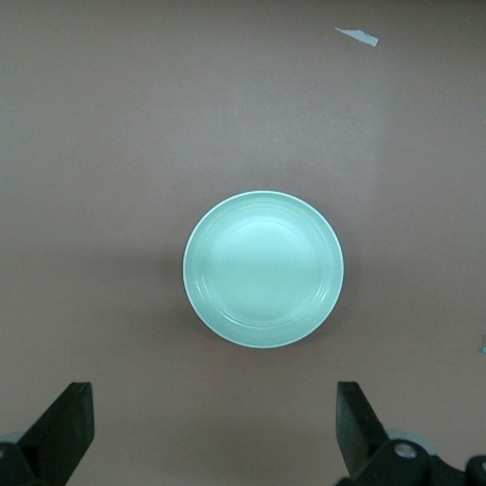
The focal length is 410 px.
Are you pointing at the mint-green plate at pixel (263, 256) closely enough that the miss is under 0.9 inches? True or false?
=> False
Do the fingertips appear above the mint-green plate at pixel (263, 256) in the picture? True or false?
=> False
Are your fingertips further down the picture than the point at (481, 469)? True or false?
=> False
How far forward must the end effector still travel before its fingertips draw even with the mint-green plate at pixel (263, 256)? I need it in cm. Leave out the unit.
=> 36.7
